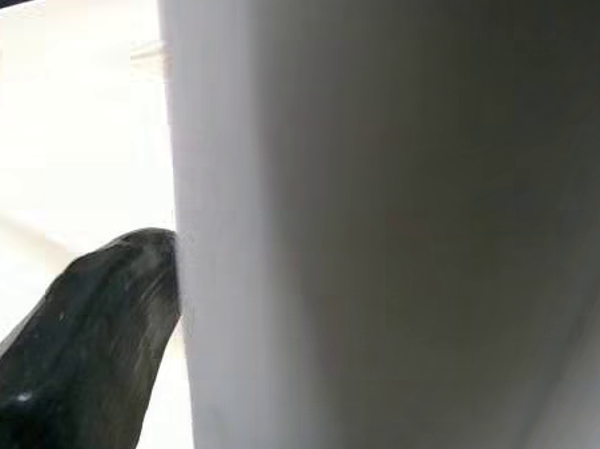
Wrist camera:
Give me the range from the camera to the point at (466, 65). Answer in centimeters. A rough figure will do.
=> Somewhere near 4cm.
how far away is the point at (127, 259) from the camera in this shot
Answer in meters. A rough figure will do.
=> 0.07m or so.
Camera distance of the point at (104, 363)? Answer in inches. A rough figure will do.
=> Maybe 3in.
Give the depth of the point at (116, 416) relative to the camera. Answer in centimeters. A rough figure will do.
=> I'd estimate 8cm.
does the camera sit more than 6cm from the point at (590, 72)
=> No
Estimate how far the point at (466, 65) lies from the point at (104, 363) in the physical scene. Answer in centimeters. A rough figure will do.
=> Around 5cm, point to point.
